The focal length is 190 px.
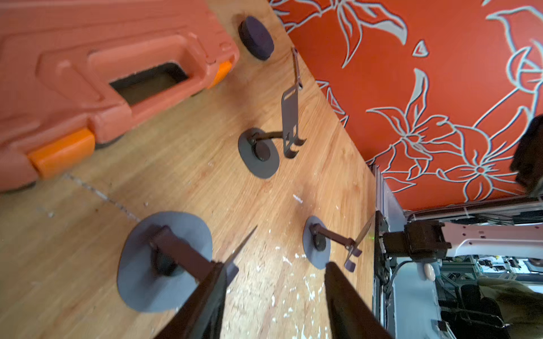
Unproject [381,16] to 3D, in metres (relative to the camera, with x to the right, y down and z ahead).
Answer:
(0.290, -0.374, 0.514)

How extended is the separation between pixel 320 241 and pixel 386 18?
57.1 cm

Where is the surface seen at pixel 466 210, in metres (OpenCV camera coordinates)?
(0.719, 0.164, 0.711)

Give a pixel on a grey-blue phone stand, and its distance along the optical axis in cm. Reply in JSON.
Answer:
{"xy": [164, 258], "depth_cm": 18.2}

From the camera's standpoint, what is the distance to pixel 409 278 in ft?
2.10

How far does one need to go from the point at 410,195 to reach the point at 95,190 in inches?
38.07

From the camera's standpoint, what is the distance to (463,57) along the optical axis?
0.50 m

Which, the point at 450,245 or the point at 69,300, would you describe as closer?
the point at 69,300

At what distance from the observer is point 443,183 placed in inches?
28.01

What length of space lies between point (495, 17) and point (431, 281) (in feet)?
2.89

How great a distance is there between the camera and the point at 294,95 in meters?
0.26

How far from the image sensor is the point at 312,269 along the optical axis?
32.5 centimetres

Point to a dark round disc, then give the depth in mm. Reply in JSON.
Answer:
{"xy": [255, 38], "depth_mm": 384}

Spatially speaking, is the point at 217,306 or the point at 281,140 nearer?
the point at 217,306

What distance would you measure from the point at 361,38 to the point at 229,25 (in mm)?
400

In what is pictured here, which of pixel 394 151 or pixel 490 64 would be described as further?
pixel 394 151

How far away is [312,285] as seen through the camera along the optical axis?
12.32 inches

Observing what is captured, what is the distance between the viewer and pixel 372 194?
63.1 centimetres

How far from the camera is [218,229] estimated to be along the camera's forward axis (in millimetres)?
232
